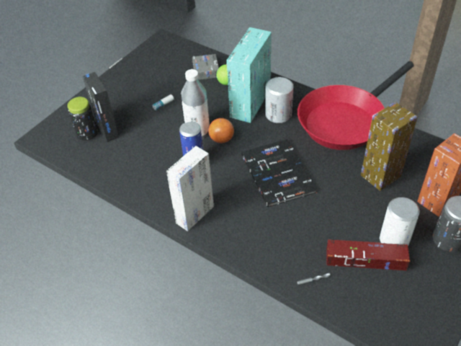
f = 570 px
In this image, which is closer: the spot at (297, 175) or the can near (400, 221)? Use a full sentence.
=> Of the spot at (297, 175) and the can near (400, 221), the lower depth value goes to the can near (400, 221).
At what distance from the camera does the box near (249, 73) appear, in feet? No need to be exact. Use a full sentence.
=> From the viewpoint of this photo, the box near (249, 73) is 5 feet away.
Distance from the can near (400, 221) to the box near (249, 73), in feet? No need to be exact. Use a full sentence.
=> Measured point to point, the box near (249, 73) and the can near (400, 221) are 2 feet apart.
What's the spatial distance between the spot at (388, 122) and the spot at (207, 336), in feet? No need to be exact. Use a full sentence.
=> Taking depth into account, the spot at (388, 122) and the spot at (207, 336) are 4 feet apart.
